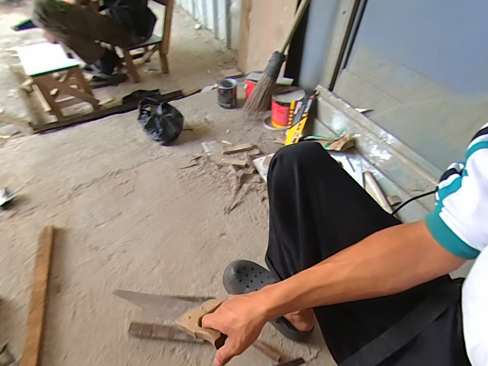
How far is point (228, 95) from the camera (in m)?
1.35
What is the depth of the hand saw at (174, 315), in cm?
55.2
